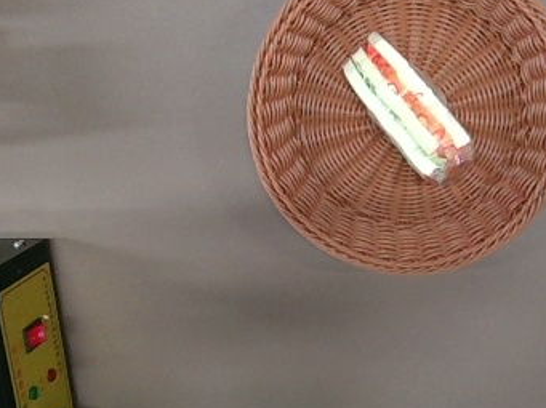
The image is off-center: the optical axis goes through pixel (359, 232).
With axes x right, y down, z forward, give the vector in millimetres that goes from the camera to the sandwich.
(39, -103, 509)
